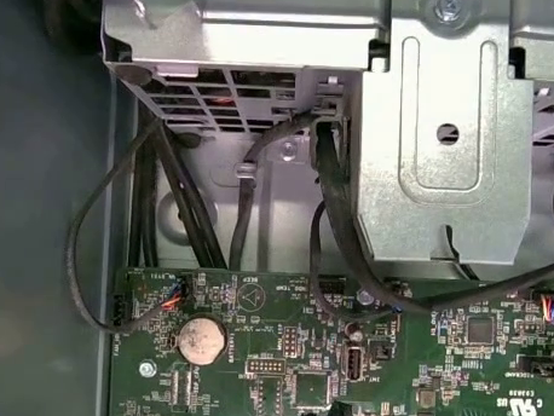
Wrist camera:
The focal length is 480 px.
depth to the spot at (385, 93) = 5.3 inches.
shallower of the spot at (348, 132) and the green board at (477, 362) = The spot at (348, 132).
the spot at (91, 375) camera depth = 7.8 inches.
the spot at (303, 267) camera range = 8.9 inches.
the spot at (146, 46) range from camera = 5.4 inches.
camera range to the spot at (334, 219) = 5.6 inches.
